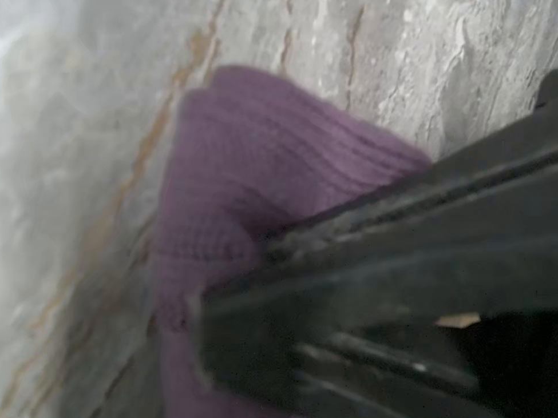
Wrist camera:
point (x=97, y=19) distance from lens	7.1 centimeters.
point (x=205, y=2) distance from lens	8.0 centimeters.
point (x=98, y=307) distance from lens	7.5 centimeters.
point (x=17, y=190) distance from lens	6.7 centimeters.
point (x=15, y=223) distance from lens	6.7 centimeters.
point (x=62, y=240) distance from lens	7.1 centimeters.
